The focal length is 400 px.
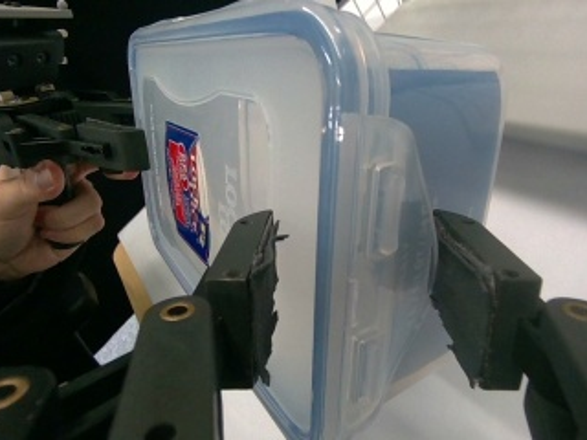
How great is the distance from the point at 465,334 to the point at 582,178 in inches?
7.47

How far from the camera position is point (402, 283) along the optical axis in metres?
0.093

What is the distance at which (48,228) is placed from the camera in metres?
0.285

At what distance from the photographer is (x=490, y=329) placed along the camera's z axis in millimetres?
70

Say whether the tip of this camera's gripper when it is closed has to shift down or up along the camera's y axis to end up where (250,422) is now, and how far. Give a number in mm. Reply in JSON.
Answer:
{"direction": "down", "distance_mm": 119}

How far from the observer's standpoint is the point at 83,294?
42.1cm

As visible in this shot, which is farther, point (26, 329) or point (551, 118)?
point (26, 329)

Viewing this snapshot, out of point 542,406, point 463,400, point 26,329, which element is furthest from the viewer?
point 26,329

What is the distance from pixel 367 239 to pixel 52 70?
0.907ft

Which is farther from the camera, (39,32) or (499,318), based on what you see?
(39,32)

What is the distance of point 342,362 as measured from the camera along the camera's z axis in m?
0.089

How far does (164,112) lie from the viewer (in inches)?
8.52

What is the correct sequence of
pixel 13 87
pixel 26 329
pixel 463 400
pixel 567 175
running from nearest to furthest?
pixel 463 400 < pixel 567 175 < pixel 13 87 < pixel 26 329

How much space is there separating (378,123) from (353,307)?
0.039 metres

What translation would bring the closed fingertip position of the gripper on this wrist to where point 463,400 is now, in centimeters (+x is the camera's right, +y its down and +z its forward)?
(6.5, 8.0, 7.4)

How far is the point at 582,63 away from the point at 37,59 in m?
0.347

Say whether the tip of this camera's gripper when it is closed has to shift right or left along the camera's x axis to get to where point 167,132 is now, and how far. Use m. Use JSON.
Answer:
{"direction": "left", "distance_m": 0.083}

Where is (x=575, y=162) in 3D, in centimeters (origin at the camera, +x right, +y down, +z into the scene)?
(16.3, -3.4, 22.0)

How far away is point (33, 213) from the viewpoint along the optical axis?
0.268 m

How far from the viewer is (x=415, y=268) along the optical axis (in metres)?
0.094

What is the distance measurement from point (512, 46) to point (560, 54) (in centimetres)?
3.8

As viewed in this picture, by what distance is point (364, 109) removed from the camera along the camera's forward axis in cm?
7.8

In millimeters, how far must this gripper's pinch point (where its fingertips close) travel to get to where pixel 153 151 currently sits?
165

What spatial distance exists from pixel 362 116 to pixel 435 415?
16.9cm

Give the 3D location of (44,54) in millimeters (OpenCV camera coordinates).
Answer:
(-159, -107, 264)

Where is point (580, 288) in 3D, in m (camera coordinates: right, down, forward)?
(0.138, 0.033, 0.182)

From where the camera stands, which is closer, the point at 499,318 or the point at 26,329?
the point at 499,318
